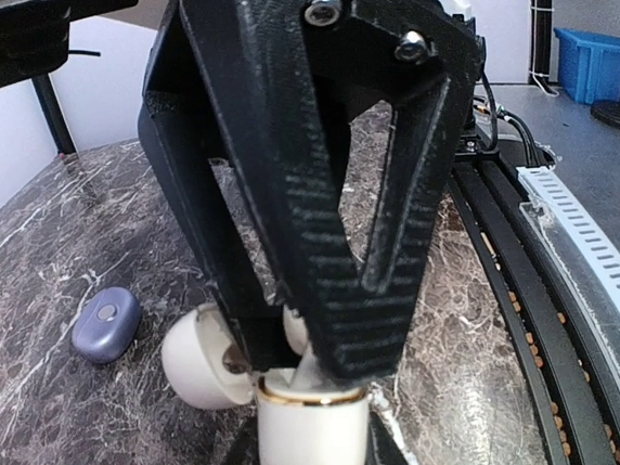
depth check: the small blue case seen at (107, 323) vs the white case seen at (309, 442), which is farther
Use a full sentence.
Comparing the white case seen at (309, 442) and the small blue case seen at (107, 323), the more distant object is the small blue case.
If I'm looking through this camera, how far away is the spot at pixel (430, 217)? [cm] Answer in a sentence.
The distance between the camera and the spot at pixel (430, 217) comes out to 6.9 centimeters.
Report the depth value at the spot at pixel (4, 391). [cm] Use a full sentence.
Looking through the camera, the spot at pixel (4, 391) is about 20.5 centimeters away.
